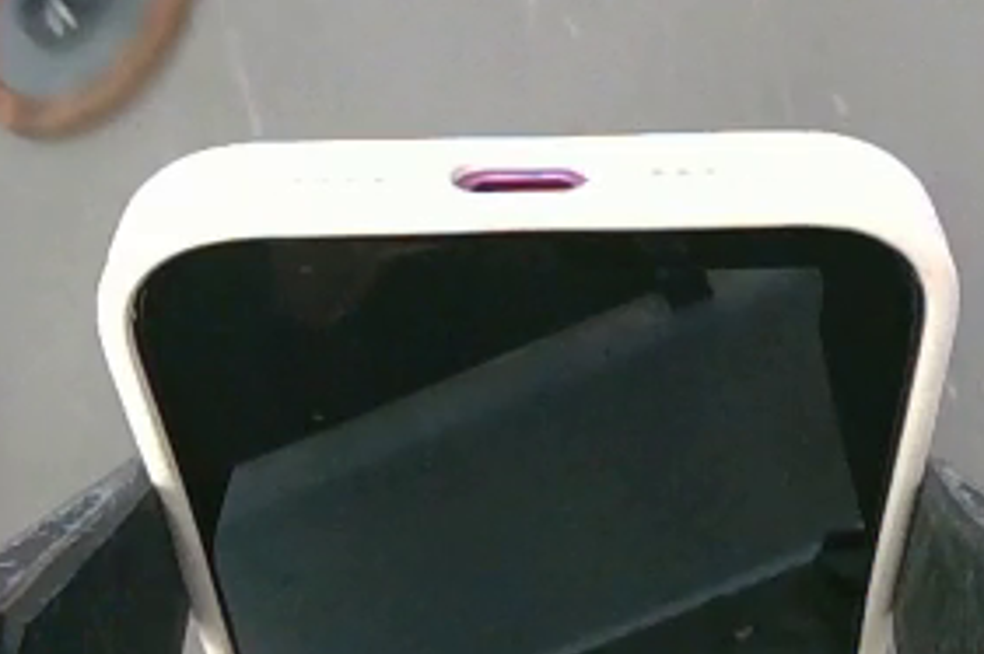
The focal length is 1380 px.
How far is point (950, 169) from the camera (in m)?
0.341
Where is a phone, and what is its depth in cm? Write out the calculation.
Pixel: (534, 431)
Edge pixels: (186, 571), (896, 554)
Span in the image = sqrt((896 - 186)^2 + (571 - 554)^2) = 710 px
Real span: about 7.1 cm
Depth = focal length * real span / span in the image = 1380 * 7.1 / 710 = 13.8 cm
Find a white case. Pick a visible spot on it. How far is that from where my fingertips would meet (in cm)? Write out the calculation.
Where the fingertips would meet: pixel (550, 488), depth: about 14.9 cm
White case: pixel (649, 183), depth: about 11.3 cm
Ahead = object depth - fingertip depth = 11.3 - 14.9 = -3.6 cm
Right of the fingertips: about 0.9 cm
Down from the fingertips: about -3.0 cm
Distance = sqrt(ahead^2 + right^2 + down^2) = sqrt((-3.6)^2 + 0.9^2 + (-3.0)^2) = 4.8 cm
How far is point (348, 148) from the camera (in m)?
0.119
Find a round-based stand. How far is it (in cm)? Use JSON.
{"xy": [82, 19], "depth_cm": 47.3}
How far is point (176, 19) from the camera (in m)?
0.465
